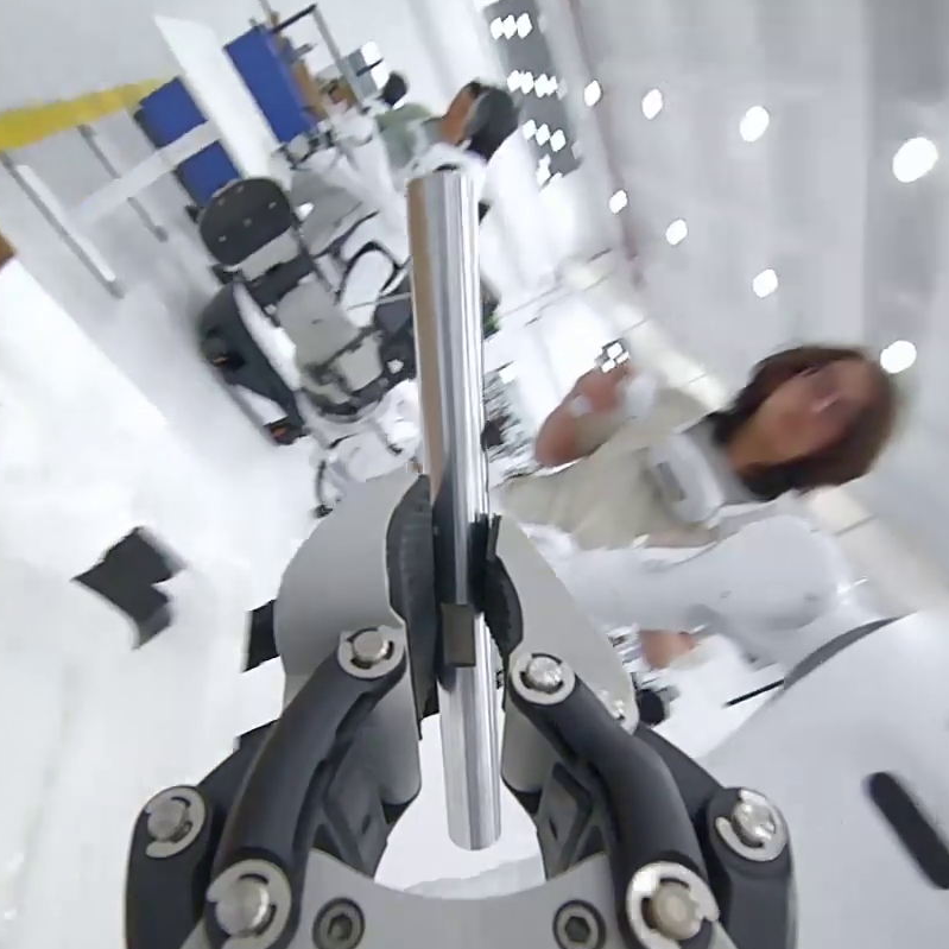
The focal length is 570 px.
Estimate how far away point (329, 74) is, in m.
3.624
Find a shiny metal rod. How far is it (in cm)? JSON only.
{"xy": [445, 213], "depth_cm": 10.6}
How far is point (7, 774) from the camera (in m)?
0.289
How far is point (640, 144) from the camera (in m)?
5.251
